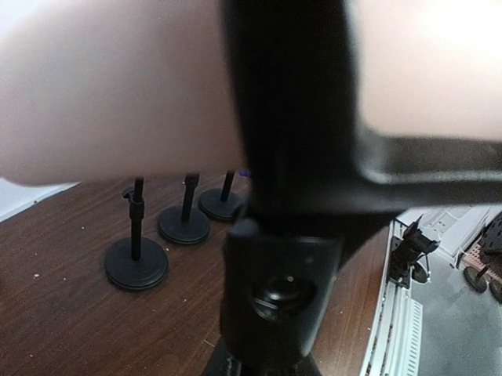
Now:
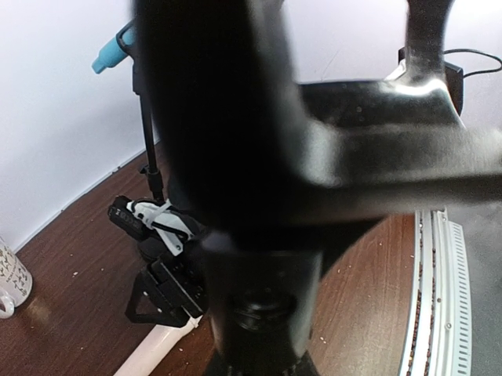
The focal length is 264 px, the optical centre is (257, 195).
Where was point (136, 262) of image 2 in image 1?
[100, 279]
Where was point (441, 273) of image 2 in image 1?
[393, 350]
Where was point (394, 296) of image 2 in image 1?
[344, 365]
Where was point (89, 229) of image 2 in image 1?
[59, 232]
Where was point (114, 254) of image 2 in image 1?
[79, 265]
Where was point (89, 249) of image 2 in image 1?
[54, 253]
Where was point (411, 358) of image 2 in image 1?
out of view
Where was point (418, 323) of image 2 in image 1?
out of view
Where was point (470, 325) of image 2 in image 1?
out of view
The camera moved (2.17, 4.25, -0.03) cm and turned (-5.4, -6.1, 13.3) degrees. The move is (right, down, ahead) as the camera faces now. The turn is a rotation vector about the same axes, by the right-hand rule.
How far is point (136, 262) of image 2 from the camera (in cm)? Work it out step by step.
Match in image 1: (100, 279)
Lens distortion: too large to triangulate
Depth ≈ 40.8 cm
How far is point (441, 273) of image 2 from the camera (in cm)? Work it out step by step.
Match in image 1: (393, 350)
Lens distortion: too large to triangulate
Depth ≈ 39.5 cm
